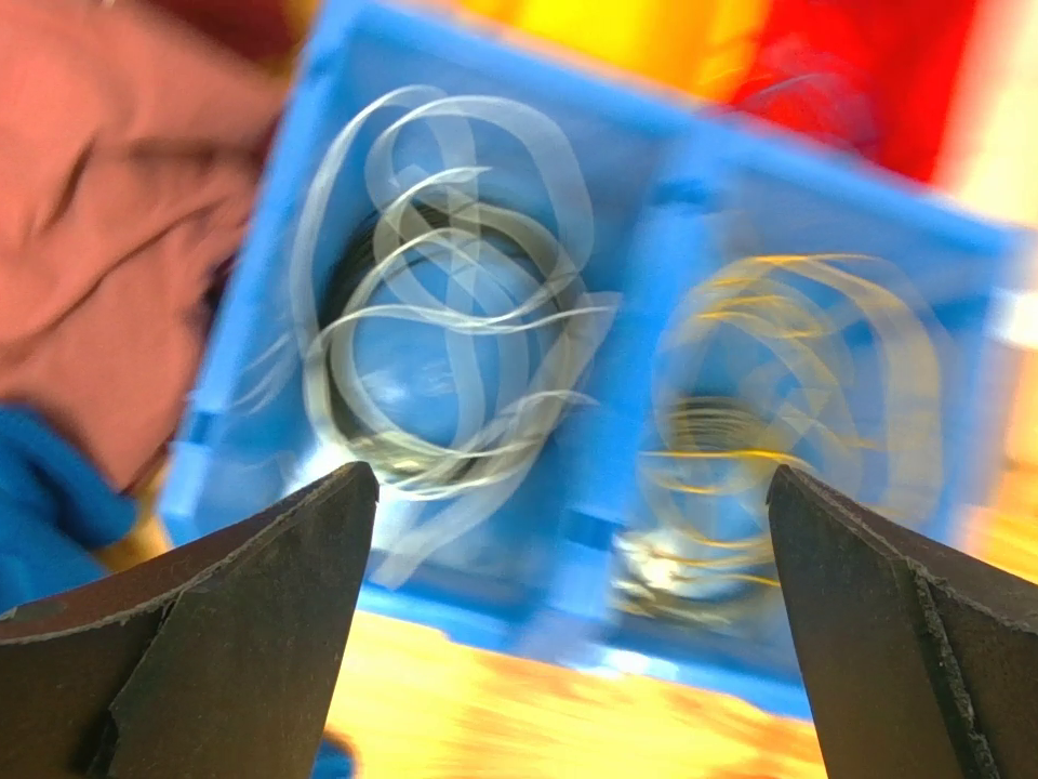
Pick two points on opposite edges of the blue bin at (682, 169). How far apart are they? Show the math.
Actual size ≈ 23.6 cm
Edge pixels: (507, 651), (692, 113)
Apparent size = √((692 − 507)² + (651 − 113)²) = 569 px
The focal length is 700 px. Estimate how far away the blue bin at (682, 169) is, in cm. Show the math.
Depth = focal length × actual size / apparent size = 700 × 23.6 / 569 = 29.0 cm
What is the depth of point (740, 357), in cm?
38.8
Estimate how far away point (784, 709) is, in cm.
32.8
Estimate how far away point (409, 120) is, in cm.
31.2
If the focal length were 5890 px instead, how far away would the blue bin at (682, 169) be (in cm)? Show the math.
Depth = focal length × actual size / apparent size = 5890 × 23.6 / 569 = 244.3 cm
